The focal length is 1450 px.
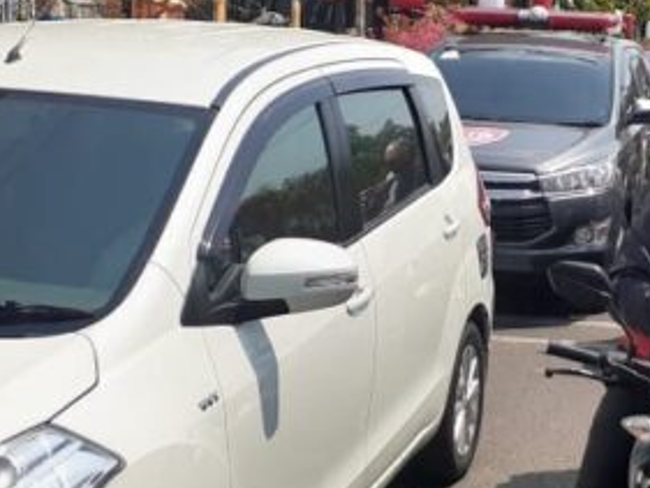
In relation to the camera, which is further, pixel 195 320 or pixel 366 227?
pixel 366 227

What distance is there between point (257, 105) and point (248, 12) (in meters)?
10.6

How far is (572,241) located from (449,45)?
268cm

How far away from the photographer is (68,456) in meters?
2.86

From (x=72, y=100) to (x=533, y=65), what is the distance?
690 cm

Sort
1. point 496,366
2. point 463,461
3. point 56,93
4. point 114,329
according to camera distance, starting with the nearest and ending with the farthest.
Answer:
point 114,329
point 56,93
point 463,461
point 496,366

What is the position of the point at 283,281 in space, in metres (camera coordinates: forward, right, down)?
(3.40, -0.09, 0.09)

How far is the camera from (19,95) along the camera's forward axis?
3.96m

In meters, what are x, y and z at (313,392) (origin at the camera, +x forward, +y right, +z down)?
(3.90, -0.03, 0.39)

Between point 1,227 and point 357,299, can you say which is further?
point 357,299

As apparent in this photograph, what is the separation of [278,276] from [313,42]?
154 centimetres

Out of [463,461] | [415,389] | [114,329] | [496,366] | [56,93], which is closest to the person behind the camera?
[114,329]

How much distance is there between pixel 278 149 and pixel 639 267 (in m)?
1.07

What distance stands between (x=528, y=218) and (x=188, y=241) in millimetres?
5468

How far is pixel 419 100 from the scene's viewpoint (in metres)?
5.36

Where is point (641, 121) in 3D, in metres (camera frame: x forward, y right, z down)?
(9.94, 2.20, -0.86)

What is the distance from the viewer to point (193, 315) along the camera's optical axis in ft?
11.1

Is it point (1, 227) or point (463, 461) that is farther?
point (463, 461)

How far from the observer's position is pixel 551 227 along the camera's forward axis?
28.6ft

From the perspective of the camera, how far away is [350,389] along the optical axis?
420 cm

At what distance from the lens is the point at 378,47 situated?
17.2ft

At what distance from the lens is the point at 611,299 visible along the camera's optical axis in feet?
11.6

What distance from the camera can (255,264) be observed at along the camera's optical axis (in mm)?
3426
